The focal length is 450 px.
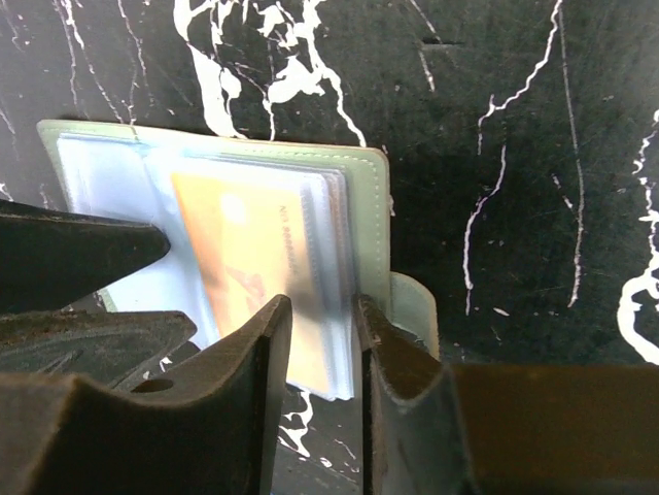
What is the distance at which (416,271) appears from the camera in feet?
0.46

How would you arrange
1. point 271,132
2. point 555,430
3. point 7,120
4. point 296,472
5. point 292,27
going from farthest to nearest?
point 296,472 > point 7,120 > point 271,132 > point 292,27 > point 555,430

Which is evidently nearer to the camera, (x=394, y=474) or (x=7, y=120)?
(x=394, y=474)

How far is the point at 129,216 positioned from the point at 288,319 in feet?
0.30

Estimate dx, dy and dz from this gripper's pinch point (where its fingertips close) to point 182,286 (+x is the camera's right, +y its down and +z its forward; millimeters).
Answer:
(-59, -3, 43)

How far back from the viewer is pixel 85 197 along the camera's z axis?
0.20 meters

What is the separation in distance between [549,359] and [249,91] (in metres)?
0.12

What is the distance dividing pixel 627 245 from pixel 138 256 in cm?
16.8

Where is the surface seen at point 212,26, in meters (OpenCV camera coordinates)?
(-0.034, -0.065, 0.131)

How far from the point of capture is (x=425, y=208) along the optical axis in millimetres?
126

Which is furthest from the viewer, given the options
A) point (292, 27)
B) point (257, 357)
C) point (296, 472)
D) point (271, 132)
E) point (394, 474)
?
point (296, 472)

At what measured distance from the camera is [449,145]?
0.11 meters

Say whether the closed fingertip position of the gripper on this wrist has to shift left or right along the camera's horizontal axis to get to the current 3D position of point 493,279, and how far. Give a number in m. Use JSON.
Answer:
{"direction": "right", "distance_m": 0.051}

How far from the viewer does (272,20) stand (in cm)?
12.1

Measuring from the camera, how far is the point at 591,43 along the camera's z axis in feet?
0.29

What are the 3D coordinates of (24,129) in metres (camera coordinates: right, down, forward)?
(-0.142, -0.055, 0.210)

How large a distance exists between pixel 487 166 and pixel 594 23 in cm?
3.7

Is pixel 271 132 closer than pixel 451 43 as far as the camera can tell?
No

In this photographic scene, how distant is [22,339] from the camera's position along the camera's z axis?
0.12 metres

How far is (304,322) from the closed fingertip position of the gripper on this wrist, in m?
0.02

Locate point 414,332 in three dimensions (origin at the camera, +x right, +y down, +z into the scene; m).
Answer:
(0.029, 0.029, 0.150)

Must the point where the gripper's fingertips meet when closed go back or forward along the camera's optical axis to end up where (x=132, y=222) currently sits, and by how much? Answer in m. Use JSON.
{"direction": "forward", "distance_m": 0.036}

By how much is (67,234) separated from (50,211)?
11 mm

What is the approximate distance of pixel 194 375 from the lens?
7.9 centimetres

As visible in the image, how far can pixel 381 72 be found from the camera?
113 millimetres

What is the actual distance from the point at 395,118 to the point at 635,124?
0.05 meters
